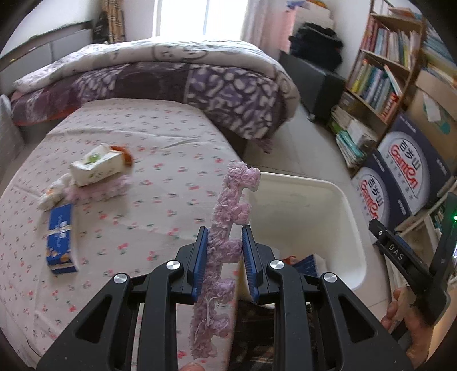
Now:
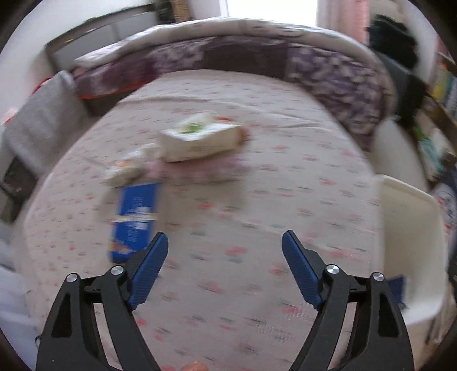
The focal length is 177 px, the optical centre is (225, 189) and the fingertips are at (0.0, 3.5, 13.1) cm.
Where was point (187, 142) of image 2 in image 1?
[87, 171]
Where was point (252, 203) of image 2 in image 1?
[133, 211]
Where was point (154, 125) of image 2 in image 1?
[71, 156]
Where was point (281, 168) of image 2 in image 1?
[156, 181]
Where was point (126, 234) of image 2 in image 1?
[55, 243]
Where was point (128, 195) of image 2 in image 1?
[53, 215]
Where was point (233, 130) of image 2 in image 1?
[118, 157]
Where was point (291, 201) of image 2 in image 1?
[162, 205]
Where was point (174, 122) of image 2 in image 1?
[84, 153]
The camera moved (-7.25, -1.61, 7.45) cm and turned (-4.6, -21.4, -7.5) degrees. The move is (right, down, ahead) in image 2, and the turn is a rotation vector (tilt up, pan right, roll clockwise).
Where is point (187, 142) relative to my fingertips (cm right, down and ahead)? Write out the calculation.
Same point in image 1: (87, 171)
Lens distortion: too large to triangulate
Estimated depth ≈ 18.5 cm
Right of the camera ≈ -4.1 cm
Down from the camera ≈ -5.2 cm
Offset = (right, down, depth) − fingertips = (-4.1, -5.2, 18.5) − (0.0, 3.5, 13.1) = (-4.1, -8.7, 5.4) cm
Between the fingers? no
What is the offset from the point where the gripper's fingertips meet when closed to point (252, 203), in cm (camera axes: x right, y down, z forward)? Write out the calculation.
Same point in image 1: (133, 211)
Lens distortion: too large to triangulate
Estimated depth ≈ 19.3 cm
Right of the camera = (x − centre x) × depth / focal length = (252 − 225) × 19.3 / 177 = 2.9 cm
Down from the camera = (y − centre y) × depth / focal length = (203 − 189) × 19.3 / 177 = 1.5 cm
Offset = (right, down, depth) − fingertips = (2.9, 1.5, 19.3) − (0.0, 3.5, 13.1) = (2.9, -2.0, 6.2) cm
Between the fingers? no
